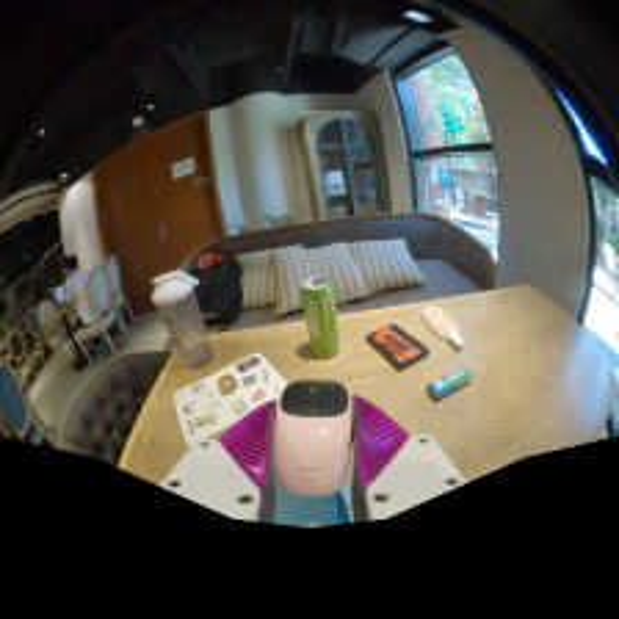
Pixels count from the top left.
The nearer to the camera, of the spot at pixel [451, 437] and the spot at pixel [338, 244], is the spot at pixel [451, 437].
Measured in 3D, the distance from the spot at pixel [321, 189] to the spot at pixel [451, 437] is 8.2 ft.
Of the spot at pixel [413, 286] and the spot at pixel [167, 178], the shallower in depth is the spot at pixel [413, 286].
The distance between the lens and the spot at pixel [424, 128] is 5.4 ft.
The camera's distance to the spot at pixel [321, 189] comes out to 7.6 ft.
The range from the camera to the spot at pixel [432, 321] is 1.6 ft.
